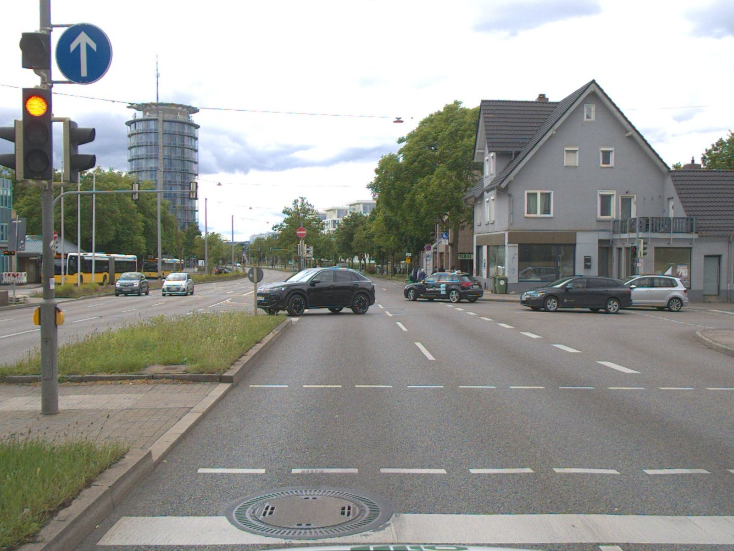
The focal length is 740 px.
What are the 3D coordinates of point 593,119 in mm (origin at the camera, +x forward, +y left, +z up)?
(43834, -13462, 8799)

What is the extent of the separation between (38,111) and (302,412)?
396 centimetres

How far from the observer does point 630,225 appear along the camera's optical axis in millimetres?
41420

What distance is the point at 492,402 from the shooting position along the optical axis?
343 inches

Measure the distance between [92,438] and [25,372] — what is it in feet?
12.6

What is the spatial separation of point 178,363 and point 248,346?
2.02 meters

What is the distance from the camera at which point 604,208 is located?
44116 millimetres

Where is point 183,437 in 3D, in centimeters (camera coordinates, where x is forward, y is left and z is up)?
(669, 165, -139)

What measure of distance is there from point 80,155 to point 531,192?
3856 cm

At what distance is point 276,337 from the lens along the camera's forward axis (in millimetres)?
15158

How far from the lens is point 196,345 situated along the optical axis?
11.7 metres

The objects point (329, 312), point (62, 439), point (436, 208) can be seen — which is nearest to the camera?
point (62, 439)

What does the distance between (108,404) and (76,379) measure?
1.77m

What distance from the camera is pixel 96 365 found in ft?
33.0

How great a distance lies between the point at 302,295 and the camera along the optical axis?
24.7m

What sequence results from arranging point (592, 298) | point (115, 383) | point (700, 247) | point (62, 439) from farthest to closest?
1. point (700, 247)
2. point (592, 298)
3. point (115, 383)
4. point (62, 439)

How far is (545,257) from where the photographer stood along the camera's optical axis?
166 feet

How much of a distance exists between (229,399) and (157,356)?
2773 millimetres

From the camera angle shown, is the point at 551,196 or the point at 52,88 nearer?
the point at 52,88

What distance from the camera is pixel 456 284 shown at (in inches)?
1429

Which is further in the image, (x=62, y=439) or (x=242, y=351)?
(x=242, y=351)

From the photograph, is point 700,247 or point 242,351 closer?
point 242,351

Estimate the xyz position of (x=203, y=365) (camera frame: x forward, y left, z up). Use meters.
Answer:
(10.01, 2.20, -1.15)
